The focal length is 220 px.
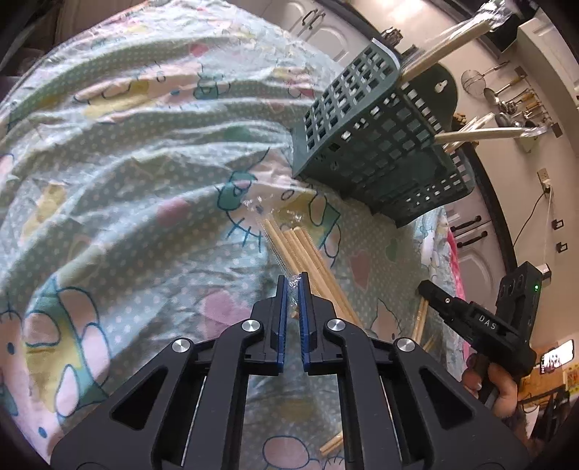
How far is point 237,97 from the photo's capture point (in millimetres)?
173

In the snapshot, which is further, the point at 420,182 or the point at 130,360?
the point at 420,182

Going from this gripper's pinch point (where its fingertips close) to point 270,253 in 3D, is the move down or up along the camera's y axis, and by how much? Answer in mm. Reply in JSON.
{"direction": "up", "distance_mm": 21}

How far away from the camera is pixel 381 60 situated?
11.3 cm

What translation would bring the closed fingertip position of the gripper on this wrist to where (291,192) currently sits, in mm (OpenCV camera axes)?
(2, -62, 28)

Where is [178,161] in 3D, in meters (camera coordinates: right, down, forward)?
(-0.065, -0.041, 0.115)

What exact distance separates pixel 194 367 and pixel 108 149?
4.81 inches

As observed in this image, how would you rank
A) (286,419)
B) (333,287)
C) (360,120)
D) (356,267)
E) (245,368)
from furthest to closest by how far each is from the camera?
1. (356,267)
2. (333,287)
3. (360,120)
4. (286,419)
5. (245,368)

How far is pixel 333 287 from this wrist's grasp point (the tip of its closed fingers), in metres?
0.04

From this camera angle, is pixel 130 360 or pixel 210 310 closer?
pixel 130 360

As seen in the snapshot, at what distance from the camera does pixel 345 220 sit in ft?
0.64

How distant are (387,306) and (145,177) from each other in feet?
0.71

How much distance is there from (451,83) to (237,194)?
235mm

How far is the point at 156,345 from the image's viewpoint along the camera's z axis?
0.08 meters

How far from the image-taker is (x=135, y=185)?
0.318 feet

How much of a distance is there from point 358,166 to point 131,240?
0.17 metres

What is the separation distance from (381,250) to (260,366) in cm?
18.5

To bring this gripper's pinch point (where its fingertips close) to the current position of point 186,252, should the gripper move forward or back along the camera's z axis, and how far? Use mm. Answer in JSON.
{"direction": "back", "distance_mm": 25}

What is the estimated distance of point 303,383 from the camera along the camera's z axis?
4.40 inches

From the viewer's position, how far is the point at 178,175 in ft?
0.37

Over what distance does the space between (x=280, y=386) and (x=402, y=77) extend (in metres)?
0.19

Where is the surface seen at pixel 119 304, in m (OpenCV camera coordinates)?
(-0.077, 0.034, 0.076)

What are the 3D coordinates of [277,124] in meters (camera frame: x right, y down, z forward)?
(-0.011, -0.100, 0.194)

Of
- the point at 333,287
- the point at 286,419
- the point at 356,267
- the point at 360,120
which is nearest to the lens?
the point at 286,419

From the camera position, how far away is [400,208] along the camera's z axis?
0.770 feet

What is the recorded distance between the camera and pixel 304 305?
95 mm
